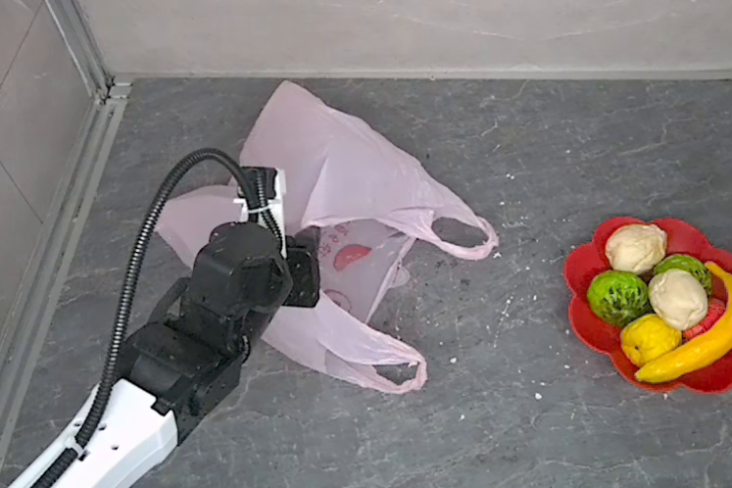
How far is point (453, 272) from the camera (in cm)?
99.1
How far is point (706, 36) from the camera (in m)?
1.209
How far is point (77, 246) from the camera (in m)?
1.026
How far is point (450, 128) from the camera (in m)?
1.165
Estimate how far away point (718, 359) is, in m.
0.851
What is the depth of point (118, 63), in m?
1.237
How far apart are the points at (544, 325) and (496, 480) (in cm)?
20.8
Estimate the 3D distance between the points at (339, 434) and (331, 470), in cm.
4.1
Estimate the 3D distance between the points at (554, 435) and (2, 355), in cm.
73.8
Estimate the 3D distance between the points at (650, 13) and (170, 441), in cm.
95.8
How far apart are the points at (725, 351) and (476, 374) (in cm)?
30.0
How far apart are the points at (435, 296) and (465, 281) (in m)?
0.049
